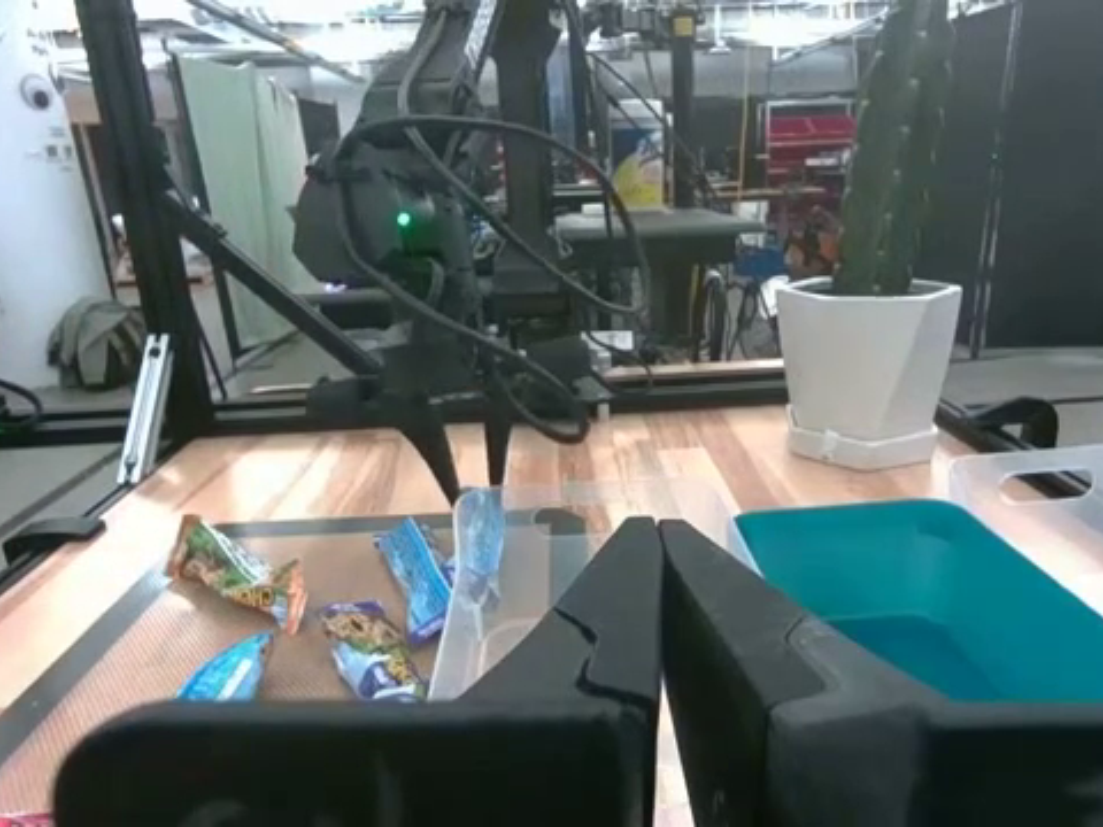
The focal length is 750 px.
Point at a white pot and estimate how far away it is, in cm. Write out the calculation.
Pixel: (865, 343)
Edge pixels: (864, 467), (868, 297)
Apparent span = sqrt((868 - 864)^2 + (467 - 297)^2) = 170 px
True span: about 14.1 cm
Distance from the camera = focal length * true span / apparent span = 750 * 14.1 / 170 = 62.2 cm
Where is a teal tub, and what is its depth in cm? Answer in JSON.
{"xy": [895, 566], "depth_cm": 40.6}
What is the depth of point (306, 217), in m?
0.410
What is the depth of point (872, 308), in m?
0.576
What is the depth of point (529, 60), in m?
0.656
